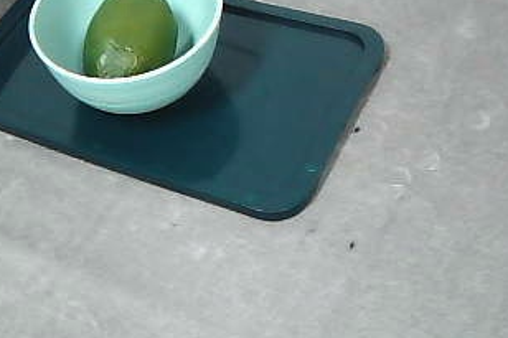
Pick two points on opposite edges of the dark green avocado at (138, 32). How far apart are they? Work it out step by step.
Actual size ≈ 5.8 cm
Edge pixels: (86, 32), (177, 32)
Size in pixels = 177 - 86 = 91 px
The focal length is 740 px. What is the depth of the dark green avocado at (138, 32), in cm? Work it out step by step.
Depth = focal length · actual size / size in pixels = 740 · 5.8 / 91 = 47.2 cm
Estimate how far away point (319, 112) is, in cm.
47.1
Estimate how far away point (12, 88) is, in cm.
51.9
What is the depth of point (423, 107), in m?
0.468
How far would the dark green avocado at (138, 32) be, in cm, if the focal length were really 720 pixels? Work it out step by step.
Depth = focal length · actual size / size in pixels = 720 · 5.8 / 91 = 45.9 cm
